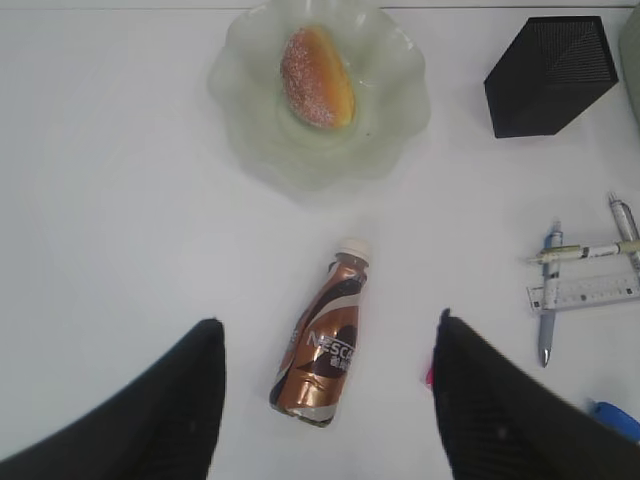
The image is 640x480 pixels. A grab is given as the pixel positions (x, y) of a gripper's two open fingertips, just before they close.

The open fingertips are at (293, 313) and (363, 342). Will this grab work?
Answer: Yes

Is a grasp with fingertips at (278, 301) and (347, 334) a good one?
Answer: No

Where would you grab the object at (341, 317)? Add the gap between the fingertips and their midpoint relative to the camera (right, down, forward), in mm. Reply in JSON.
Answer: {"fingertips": [[290, 310], [367, 339]], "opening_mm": 75, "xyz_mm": [7, 92, 448]}

